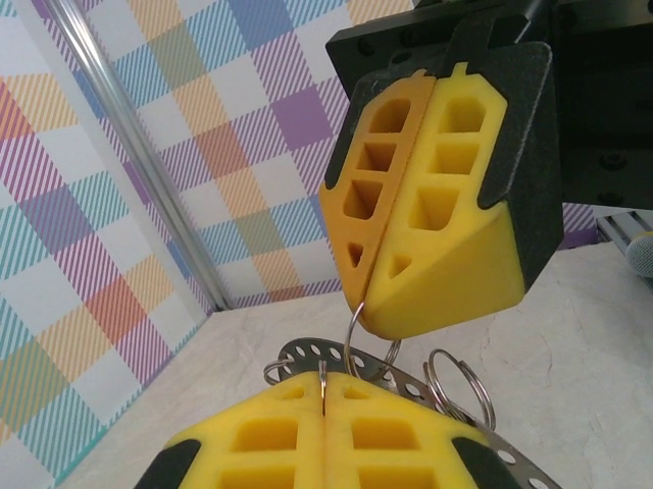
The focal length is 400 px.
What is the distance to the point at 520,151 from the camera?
0.080 metres

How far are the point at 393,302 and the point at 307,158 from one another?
655 millimetres

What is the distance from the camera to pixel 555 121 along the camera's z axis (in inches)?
3.52

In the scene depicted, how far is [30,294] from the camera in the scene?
1.878 feet

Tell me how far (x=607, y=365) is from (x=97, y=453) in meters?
0.627

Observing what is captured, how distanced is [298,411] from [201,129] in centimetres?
76.0

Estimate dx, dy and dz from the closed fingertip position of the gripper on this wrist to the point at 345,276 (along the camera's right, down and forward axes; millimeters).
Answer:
(5, -28, 5)

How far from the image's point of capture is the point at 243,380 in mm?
575

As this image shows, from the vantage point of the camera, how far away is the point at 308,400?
0.250ft

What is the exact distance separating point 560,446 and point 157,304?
68.4cm

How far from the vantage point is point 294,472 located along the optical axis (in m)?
0.057

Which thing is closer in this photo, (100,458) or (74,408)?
(100,458)

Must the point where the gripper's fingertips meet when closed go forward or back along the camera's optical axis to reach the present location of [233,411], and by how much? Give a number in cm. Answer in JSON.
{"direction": "back", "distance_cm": 2.0}

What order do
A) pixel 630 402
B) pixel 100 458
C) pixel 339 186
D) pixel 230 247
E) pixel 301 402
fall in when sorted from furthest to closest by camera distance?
pixel 230 247 > pixel 100 458 > pixel 630 402 > pixel 339 186 > pixel 301 402

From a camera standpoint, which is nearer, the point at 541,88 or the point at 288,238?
the point at 541,88

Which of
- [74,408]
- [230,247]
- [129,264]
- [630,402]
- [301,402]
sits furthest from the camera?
[230,247]

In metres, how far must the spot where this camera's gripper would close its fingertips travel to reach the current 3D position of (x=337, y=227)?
0.042

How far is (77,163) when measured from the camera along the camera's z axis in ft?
2.247

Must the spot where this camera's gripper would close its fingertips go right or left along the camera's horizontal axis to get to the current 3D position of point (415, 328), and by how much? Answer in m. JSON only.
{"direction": "right", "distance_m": 0.021}

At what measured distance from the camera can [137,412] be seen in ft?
1.975

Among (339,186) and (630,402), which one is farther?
(630,402)

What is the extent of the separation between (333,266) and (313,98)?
1.048 feet

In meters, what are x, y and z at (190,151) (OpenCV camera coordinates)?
(-0.255, -0.185, 0.782)

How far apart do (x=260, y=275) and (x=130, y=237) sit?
268 mm

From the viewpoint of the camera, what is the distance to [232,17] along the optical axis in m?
0.650

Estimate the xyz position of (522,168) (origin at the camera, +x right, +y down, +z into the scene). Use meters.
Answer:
(0.041, -0.016, 0.081)

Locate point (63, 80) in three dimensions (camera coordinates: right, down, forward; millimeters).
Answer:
(-451, -290, 696)
